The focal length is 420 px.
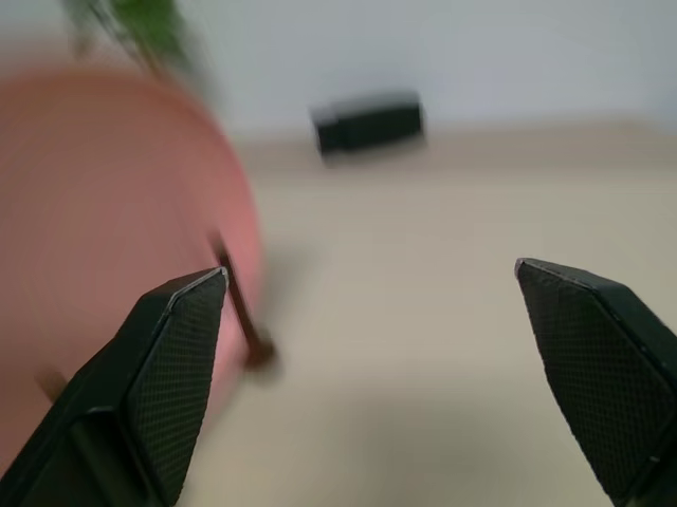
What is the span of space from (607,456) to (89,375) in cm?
8.4

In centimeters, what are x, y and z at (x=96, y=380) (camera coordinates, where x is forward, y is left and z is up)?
(5.9, 3.4, -1.8)

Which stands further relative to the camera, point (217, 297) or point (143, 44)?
point (143, 44)

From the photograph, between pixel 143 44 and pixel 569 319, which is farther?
pixel 143 44

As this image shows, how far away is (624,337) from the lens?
6.5cm

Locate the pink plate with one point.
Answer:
(95,243)

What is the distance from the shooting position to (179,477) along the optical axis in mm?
72

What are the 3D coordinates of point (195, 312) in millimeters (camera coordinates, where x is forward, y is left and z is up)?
(80, 27, -11)

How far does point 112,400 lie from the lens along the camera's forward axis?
56 mm

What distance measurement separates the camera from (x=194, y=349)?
7.9 cm

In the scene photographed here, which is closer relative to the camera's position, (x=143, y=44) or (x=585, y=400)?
(x=585, y=400)

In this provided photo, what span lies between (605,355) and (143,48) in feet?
2.359

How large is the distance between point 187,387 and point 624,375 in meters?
0.073

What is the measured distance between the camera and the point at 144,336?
0.066 metres

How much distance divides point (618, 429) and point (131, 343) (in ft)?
0.259

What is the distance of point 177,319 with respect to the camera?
0.072m

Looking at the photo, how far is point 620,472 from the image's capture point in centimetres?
6.7

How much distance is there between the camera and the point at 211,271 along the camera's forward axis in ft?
0.311
